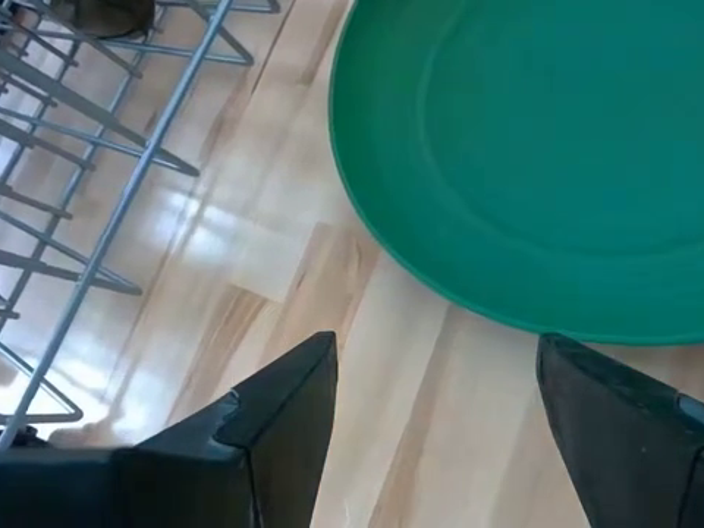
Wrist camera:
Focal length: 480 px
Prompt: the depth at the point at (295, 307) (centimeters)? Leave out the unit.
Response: 25.3

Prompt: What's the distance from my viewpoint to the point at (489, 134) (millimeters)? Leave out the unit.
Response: 221

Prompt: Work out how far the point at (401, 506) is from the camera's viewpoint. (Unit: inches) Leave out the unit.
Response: 7.9

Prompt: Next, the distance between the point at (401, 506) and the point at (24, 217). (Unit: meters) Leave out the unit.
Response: 0.357

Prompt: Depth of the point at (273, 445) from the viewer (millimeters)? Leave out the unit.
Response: 66

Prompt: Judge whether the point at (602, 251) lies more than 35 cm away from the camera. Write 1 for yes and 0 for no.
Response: 0

